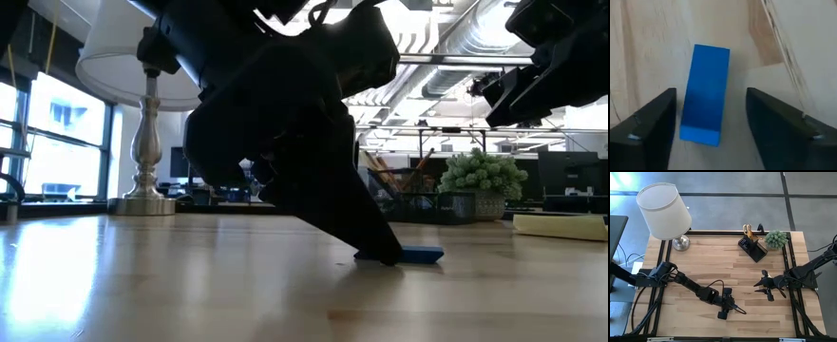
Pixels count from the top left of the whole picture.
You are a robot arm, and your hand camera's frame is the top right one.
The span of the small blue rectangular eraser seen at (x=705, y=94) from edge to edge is seventeen millimetres.
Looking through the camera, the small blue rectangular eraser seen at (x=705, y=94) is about ninety-five millimetres away.
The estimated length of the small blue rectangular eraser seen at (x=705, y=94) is forty-four millimetres.
